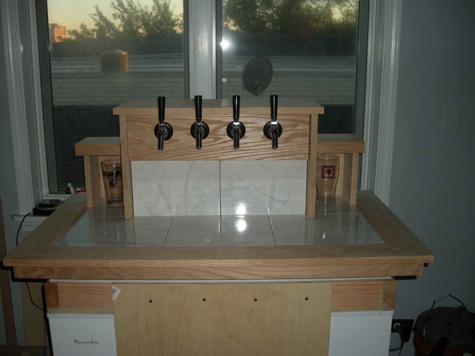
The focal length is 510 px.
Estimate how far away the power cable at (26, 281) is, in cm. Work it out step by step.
Edges: (26, 213), (38, 308)
Real span ≈ 35.3 cm
Span in pixels = √((38 − 26)² + (308 − 213)²) = 96 px
Distance from the camera = focal length × real span ÷ span in pixels = 510 × 35.3 ÷ 96 = 187.5 cm
